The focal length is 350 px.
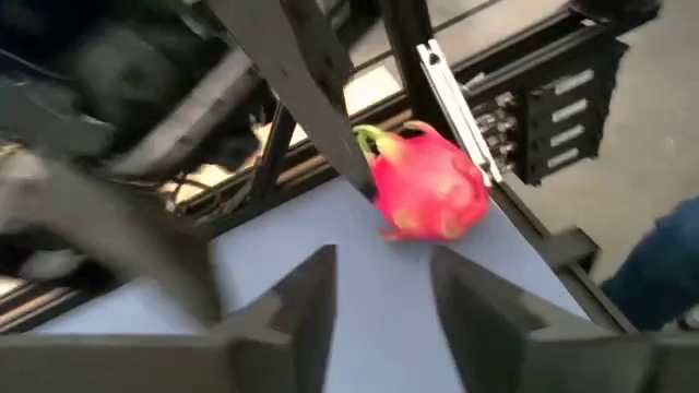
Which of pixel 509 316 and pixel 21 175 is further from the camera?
pixel 21 175

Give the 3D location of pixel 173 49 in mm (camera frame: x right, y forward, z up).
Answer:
(-62, 121, 52)

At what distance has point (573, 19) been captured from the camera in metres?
0.400

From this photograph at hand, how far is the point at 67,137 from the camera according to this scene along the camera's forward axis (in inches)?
4.41

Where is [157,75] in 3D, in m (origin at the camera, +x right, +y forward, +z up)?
(-0.068, 0.122, 0.043)

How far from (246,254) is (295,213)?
0.073 m

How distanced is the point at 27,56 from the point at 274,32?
7.9 centimetres

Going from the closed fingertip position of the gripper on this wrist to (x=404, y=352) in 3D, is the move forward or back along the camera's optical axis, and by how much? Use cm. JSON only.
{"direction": "forward", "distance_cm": 17.0}

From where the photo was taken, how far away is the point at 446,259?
0.093m

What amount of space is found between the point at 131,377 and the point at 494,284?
0.066m

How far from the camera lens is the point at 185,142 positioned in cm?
13.1

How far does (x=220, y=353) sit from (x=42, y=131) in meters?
0.116

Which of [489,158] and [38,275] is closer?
[38,275]

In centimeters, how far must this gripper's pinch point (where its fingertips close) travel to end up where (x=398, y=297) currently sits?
21.4

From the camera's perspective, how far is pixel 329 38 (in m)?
0.141

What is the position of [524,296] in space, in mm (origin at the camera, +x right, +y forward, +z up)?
(34, 70, -19)

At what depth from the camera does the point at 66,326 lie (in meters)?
0.426

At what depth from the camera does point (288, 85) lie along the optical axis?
0.113m

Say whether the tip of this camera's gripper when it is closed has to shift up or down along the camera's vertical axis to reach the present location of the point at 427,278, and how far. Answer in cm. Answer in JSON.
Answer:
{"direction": "down", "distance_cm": 5.1}

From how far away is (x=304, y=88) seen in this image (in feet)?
0.384

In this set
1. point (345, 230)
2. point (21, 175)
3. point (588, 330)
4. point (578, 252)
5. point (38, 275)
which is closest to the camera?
point (588, 330)

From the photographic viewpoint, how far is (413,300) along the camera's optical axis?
0.999 ft

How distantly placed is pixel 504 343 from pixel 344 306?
0.889 ft

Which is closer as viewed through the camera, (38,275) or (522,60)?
(38,275)

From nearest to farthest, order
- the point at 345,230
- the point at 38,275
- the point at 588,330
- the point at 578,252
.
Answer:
the point at 588,330 → the point at 38,275 → the point at 578,252 → the point at 345,230

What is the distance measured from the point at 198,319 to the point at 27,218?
0.061m

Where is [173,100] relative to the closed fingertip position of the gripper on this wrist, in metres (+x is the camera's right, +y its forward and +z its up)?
(-0.075, 0.018, 0.055)
